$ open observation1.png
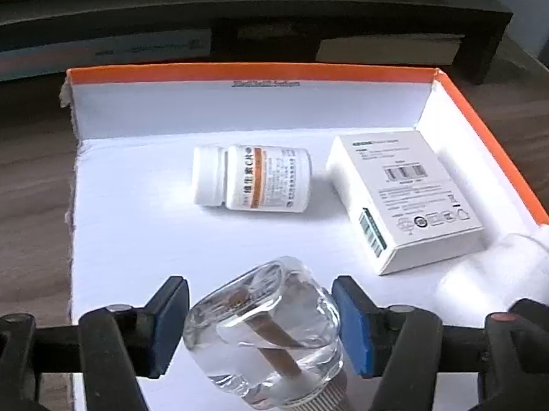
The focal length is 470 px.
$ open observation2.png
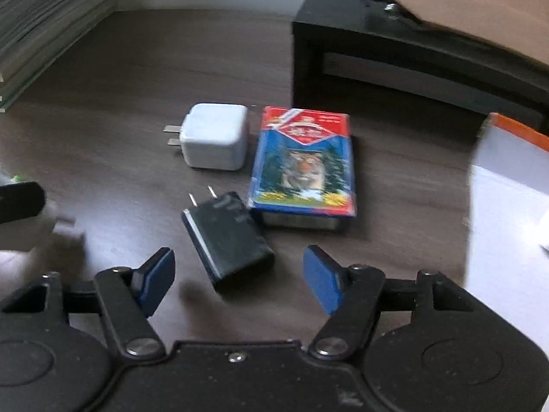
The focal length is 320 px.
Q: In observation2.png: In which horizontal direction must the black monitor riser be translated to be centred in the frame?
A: left
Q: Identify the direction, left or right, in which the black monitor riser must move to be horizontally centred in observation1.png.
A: right
